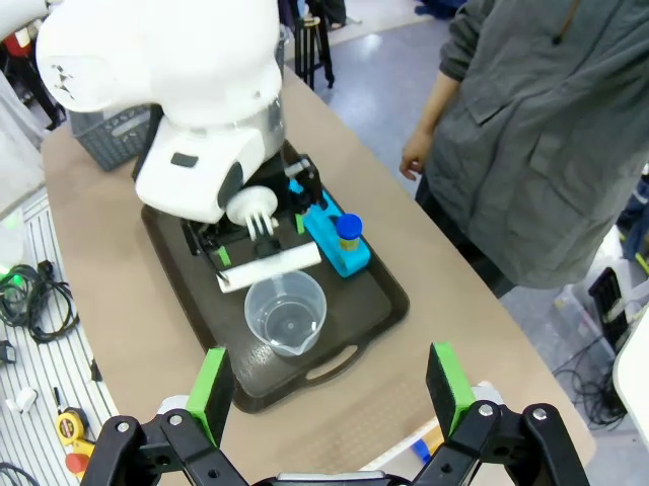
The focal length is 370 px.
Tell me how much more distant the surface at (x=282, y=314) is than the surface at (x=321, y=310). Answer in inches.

3.5 in.

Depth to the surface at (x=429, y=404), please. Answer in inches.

19.0 in.

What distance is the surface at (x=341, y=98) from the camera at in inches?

77.6 in.

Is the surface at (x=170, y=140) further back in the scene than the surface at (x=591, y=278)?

Nope.

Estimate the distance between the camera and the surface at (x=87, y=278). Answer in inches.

21.5 in.

